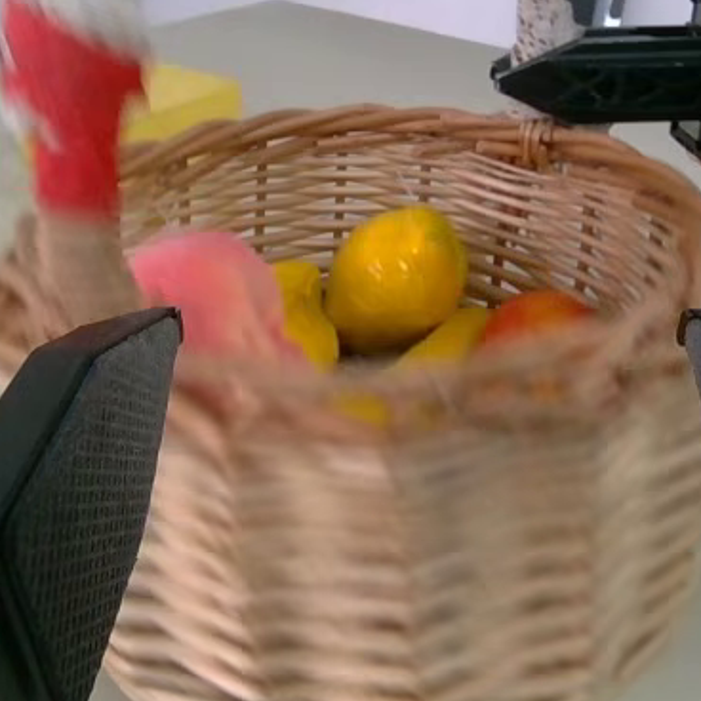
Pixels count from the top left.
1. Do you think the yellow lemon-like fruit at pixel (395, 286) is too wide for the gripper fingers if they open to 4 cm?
Yes
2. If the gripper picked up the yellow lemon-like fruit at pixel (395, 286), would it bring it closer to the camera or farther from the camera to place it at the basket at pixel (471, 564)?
Closer
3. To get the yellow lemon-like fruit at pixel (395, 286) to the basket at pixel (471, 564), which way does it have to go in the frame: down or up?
Down
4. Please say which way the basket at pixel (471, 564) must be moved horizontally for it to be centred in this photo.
Left
